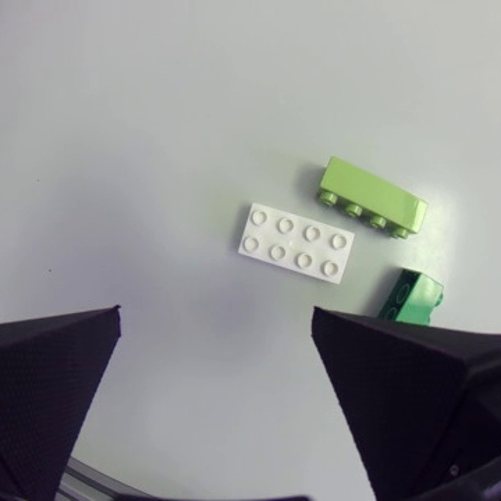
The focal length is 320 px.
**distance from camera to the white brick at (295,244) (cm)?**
17.8 cm, roughly.

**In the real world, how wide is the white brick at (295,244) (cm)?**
Roughly 3.0 cm.

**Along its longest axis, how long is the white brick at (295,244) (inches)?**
About 2.5 in.

